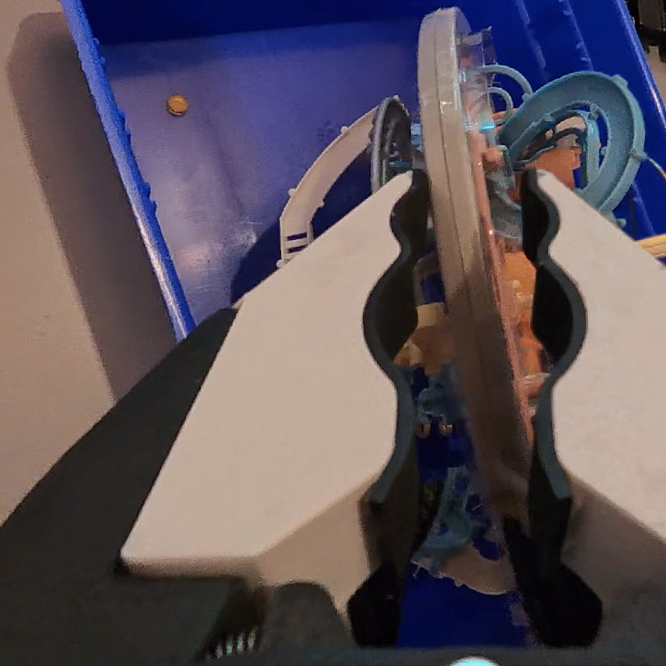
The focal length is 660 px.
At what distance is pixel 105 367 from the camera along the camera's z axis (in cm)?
27.7

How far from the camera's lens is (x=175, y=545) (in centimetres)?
7.2

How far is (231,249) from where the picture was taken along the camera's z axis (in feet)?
0.959

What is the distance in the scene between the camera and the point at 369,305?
9.6cm

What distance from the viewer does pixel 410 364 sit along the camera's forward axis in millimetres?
153

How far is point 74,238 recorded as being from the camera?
10.92 inches
